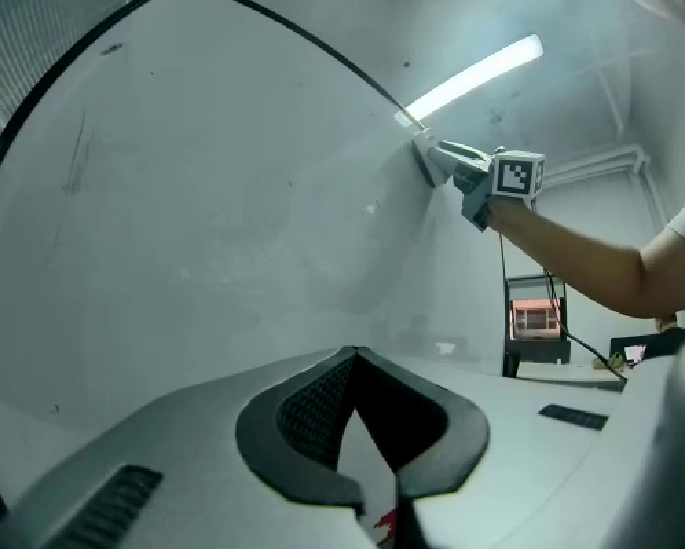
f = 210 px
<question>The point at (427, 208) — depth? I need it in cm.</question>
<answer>35.5</answer>
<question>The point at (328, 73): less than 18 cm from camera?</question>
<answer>no</answer>
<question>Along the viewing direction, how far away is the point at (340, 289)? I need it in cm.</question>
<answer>22.4</answer>
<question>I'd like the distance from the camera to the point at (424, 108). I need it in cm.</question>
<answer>127.8</answer>
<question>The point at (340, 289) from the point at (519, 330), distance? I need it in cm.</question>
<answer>317.8</answer>
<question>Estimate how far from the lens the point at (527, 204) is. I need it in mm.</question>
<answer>252</answer>
